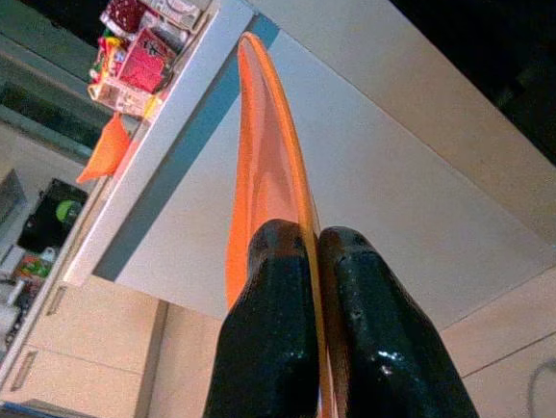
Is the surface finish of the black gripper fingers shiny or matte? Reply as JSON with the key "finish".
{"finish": "shiny"}

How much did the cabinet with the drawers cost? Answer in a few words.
Can't tell from the photo.

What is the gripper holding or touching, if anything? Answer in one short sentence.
The gripper is holding a thin, curved orange object between its fingers.

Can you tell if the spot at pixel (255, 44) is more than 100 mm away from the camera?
Yes

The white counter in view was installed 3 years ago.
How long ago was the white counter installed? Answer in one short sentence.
The white counter was installed 3 years ago.

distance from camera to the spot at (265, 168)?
182 mm

